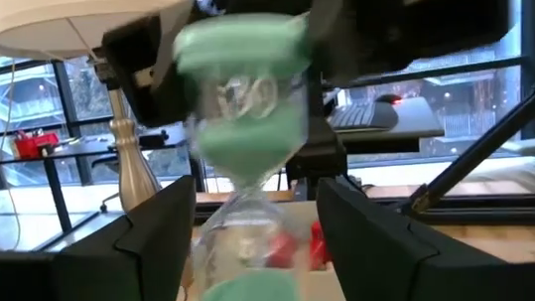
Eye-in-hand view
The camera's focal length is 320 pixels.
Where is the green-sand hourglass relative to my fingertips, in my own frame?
Left 0.2 in, up 1.8 in, back 0.2 in.
